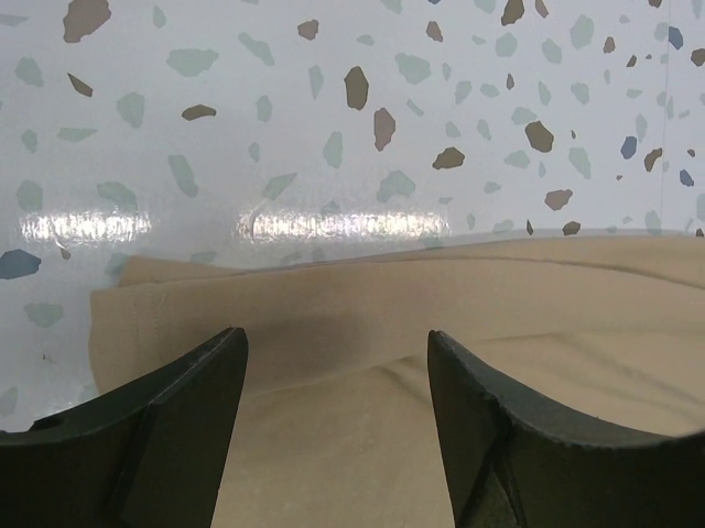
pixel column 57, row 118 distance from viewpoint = 6.7 inches
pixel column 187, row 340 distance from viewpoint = 7.2 inches
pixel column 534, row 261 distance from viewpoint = 9.8 inches
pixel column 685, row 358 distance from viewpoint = 11.7 inches
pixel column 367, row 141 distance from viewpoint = 8.4 inches
